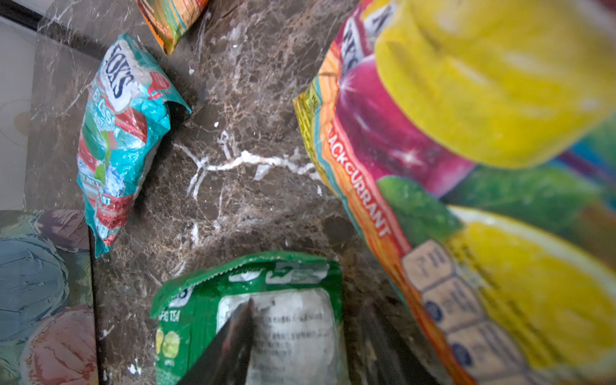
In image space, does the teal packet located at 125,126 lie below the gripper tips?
No.
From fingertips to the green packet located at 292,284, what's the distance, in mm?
The green packet located at 292,284 is 15 millimeters away.
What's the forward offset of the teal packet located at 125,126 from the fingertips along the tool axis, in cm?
The teal packet located at 125,126: 9.4 centimeters.
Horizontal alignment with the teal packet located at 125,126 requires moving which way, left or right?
From what I can see, left.
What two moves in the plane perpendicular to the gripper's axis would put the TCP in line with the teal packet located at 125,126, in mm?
It's 126 millimeters to the left and 57 millimeters up.
